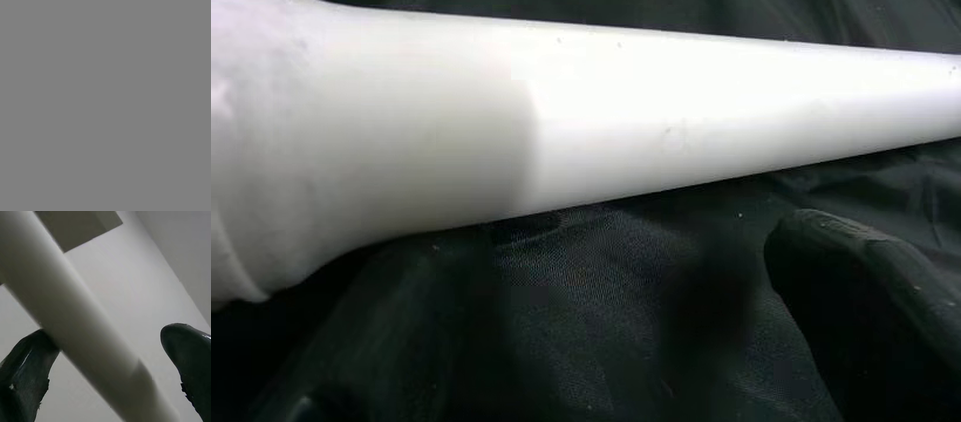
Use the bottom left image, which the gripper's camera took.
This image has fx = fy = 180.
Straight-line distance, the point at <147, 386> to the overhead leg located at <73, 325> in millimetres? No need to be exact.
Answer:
About 45 mm.
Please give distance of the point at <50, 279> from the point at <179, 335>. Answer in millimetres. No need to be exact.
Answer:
About 65 mm.
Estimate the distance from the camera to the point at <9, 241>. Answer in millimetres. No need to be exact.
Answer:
About 62 mm.
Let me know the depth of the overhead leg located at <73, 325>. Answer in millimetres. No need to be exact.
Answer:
About 73 mm.
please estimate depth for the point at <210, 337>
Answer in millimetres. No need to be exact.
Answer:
About 73 mm.
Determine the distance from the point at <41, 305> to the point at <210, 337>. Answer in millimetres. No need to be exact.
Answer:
About 69 mm.
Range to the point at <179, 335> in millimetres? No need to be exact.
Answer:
About 87 mm.
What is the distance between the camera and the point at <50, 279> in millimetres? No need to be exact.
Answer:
About 68 mm.
